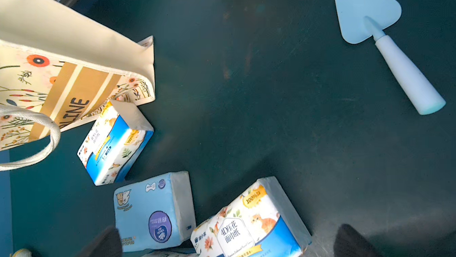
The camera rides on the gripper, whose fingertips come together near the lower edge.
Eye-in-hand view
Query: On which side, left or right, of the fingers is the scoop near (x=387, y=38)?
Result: Hmm, right.
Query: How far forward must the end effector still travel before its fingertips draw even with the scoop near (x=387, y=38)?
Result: About 24.1 cm along the axis.
